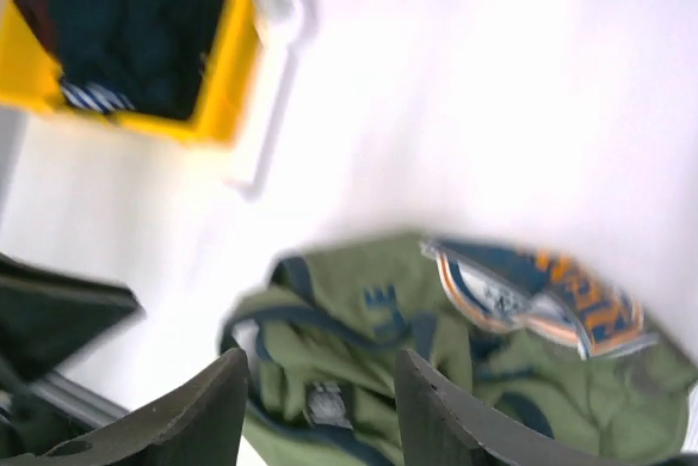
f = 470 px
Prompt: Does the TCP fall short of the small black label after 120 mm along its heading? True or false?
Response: False

